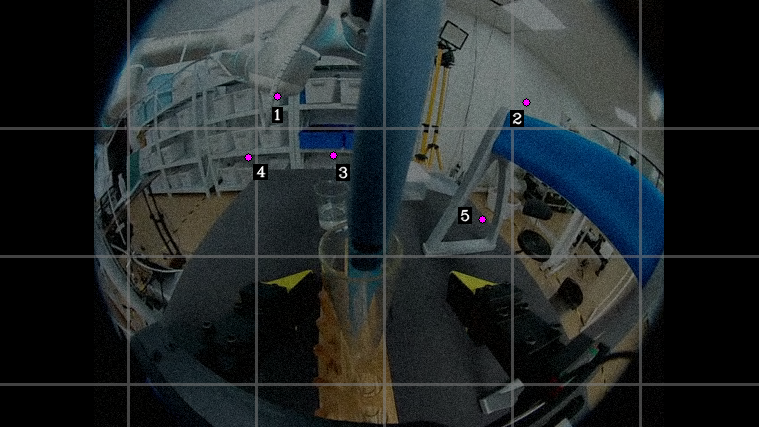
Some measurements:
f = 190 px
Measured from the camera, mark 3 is 1.99 metres away.
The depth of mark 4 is 1.76 metres.
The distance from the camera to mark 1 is 1.31 metres.
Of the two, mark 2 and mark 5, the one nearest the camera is mark 5.
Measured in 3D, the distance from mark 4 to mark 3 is 1.07 metres.
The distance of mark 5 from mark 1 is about 1.85 metres.
